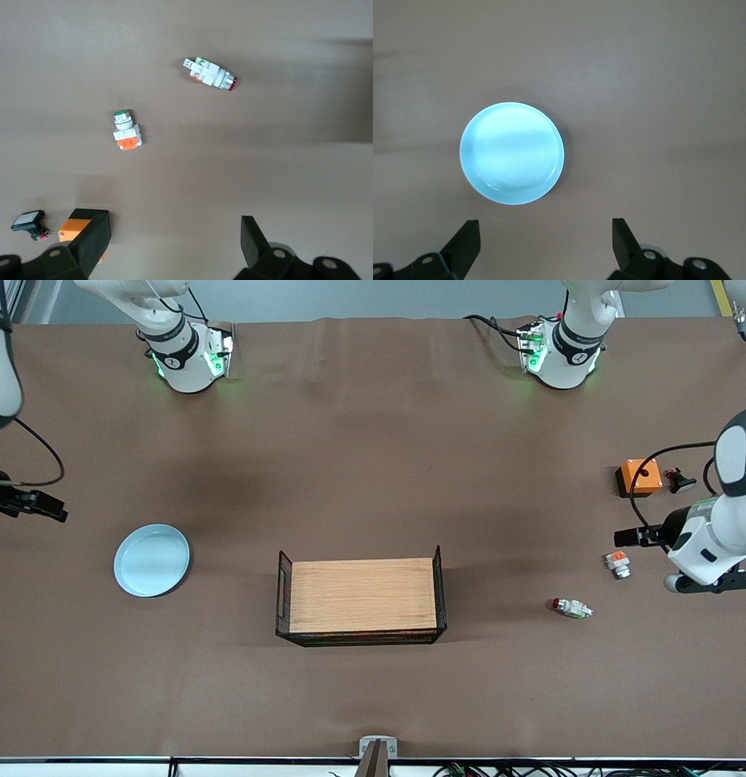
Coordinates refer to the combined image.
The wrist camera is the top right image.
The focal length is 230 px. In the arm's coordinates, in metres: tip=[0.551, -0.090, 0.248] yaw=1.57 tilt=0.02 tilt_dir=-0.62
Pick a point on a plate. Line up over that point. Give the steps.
Plate: pixel (511, 154)
Spot straight below the gripper: (555, 154)
Gap right in the picture ≈ -0.081 m
Gap up in the picture ≈ 0.001 m
Picture right, in the arm's axes = (cos(yaw), sin(yaw)) = (cos(1.57), sin(1.57)) = (0.001, 1.000)
Picture up, in the arm's axes = (-sin(yaw), cos(yaw)) = (-1.000, 0.001)
Move = gap right * picture right + gap up * picture up = -0.081 * (0.001, 1.000) + 0.001 * (-1.000, 0.001) = (-0.001, -0.081) m
Goal = tip + move = (0.551, -0.090) + (-0.001, -0.081) = (0.550, -0.171) m
Distance to move = sqrt((-0.001)^2 + (-0.081)^2) = 0.081 m
Already lined up (within 0.02 m)? 0.081 >= 0.02, so no
